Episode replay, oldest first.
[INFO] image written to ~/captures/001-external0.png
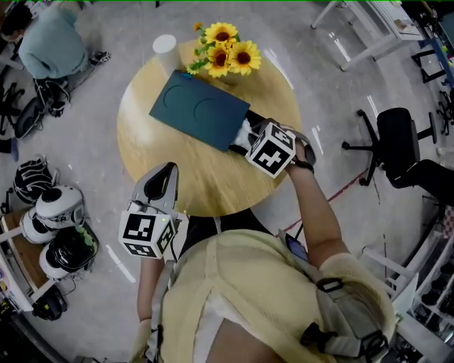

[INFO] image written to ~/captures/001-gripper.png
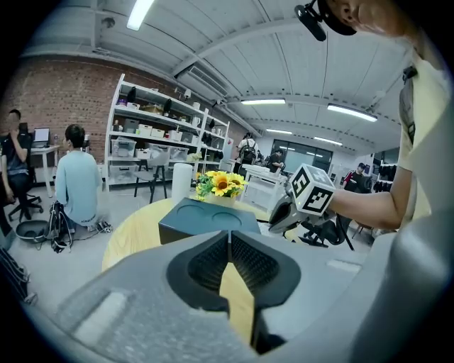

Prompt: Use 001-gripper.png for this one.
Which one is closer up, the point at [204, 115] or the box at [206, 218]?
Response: box at [206, 218]

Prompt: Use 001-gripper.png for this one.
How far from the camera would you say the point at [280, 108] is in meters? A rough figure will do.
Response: 3.0

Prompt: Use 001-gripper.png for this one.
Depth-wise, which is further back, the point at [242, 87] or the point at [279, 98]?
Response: point at [242, 87]

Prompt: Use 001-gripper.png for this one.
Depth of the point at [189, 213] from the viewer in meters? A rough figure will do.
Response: 0.3

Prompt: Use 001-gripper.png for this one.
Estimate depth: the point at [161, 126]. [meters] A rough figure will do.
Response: 2.2

